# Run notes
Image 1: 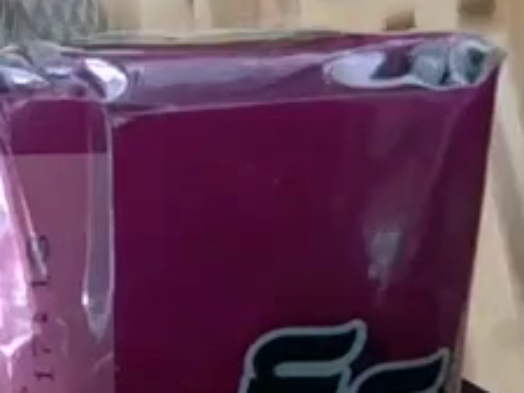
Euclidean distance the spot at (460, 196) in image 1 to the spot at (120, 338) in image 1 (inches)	1
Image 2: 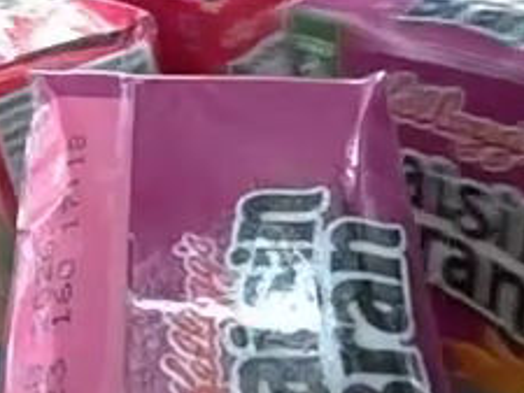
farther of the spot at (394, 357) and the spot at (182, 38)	spot at (182, 38)
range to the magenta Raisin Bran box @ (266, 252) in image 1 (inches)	2
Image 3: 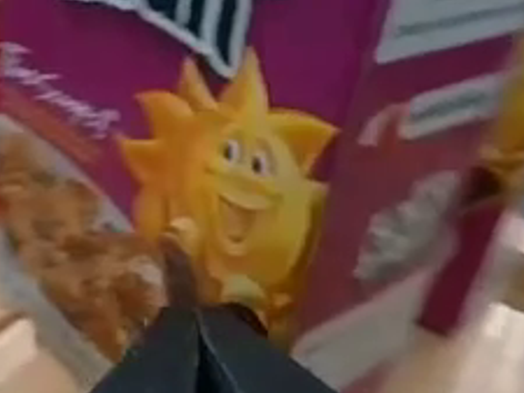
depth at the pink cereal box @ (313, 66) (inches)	3
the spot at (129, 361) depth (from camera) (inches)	3
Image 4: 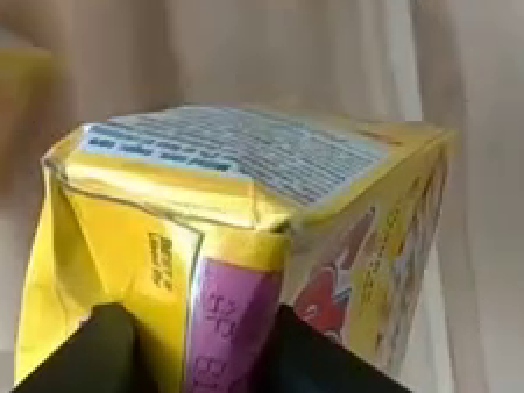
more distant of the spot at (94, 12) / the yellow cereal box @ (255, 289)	spot at (94, 12)
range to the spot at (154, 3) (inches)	12
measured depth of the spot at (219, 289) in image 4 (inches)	3
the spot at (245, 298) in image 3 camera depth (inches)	4
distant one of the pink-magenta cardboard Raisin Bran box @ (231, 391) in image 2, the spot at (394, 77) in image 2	spot at (394, 77) in image 2
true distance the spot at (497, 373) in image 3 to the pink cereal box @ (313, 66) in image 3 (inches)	4
